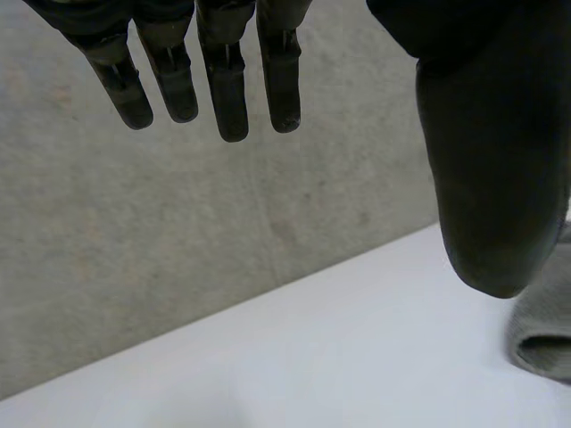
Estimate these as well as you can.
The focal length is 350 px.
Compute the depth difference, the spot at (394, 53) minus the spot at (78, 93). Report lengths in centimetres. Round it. 21 cm
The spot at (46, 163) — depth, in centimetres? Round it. 51 cm
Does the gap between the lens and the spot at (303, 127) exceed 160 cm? no
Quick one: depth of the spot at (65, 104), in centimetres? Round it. 52 cm
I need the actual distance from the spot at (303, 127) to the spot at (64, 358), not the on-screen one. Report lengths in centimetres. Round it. 56 cm
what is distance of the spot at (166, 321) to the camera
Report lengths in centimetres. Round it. 60 cm
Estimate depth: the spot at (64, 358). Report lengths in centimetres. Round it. 54 cm
